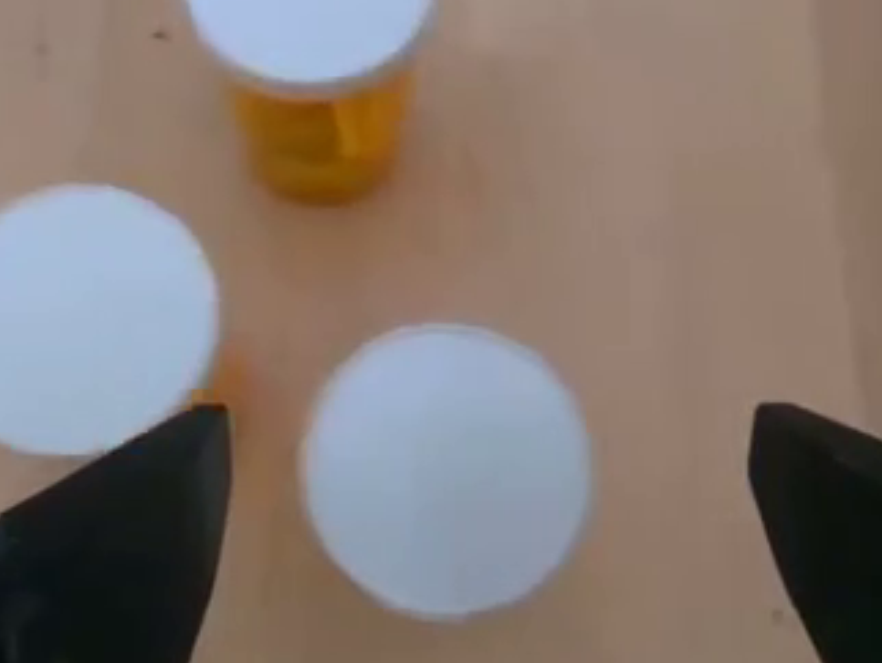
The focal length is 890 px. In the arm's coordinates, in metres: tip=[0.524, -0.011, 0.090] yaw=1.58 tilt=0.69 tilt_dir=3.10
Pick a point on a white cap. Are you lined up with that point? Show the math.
White cap: pixel (445, 445)
Going straight down, the gripper lands at: (472, 495)
Gap right in the picture ~ -0.004 m
Gap up in the picture ~ 0.007 m
Picture right, in the arm's axes = (cos(yaw), sin(yaw)) = (cos(1.58), sin(1.58)) = (-0.009, 1.000)
Picture up, in the arm's axes = (-sin(yaw), cos(yaw)) = (-1.000, -0.009)
Move = gap right * picture right + gap up * picture up = -0.004 * (-0.009, 1.000) + 0.007 * (-1.000, -0.009) = (-0.007, -0.004) m
New position = tip + move = (0.524, -0.011) + (-0.007, -0.004) = (0.517, -0.015) m
Length of the move = sqrt((-0.007)**2 + (-0.004)**2) = 0.008 m
Lined up (within 0.02 m)? 0.008 < 0.02, so yes
